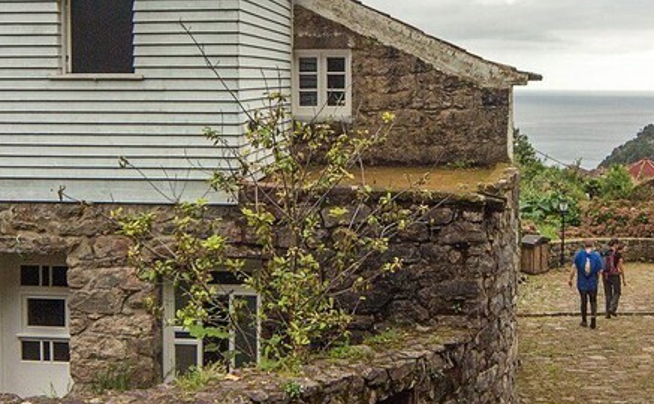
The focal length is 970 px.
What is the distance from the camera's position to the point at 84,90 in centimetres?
1011

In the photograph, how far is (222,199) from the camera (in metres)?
9.75

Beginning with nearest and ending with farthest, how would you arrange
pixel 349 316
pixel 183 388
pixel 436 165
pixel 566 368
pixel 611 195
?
1. pixel 183 388
2. pixel 349 316
3. pixel 436 165
4. pixel 566 368
5. pixel 611 195

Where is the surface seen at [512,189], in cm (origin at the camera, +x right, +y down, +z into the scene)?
(198, -14, 1020)

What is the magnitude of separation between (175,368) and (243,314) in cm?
171

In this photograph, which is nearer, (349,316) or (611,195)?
(349,316)

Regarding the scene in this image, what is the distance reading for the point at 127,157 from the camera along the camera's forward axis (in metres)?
10.0

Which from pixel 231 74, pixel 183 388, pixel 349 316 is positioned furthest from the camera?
pixel 231 74

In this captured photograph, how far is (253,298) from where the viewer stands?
10253 millimetres

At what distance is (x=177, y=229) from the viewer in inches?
343

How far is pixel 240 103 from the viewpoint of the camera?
32.3 ft

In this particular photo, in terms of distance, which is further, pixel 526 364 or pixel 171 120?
pixel 526 364

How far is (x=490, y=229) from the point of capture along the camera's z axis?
28.2 ft

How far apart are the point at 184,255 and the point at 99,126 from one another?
7.86ft

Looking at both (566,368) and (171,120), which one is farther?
(566,368)

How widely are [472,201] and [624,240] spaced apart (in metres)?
19.4

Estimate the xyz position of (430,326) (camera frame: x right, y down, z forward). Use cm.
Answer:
(91, 110, 852)

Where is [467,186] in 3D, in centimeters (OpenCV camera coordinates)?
(136, -15, 932)

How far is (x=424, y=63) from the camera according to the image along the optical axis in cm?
1166

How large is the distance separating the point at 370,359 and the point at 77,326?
414 cm

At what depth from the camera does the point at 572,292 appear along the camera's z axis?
69.7ft

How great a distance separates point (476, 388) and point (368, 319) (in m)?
1.15

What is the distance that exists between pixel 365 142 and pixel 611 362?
289 inches
